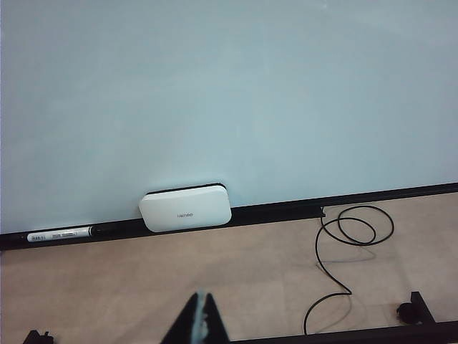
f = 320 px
the whiteboard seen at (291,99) left-right offset from the jaws: Right by 7.5 centimetres.
the whiteboard depth along approach from the gripper tips: 33.1 centimetres.
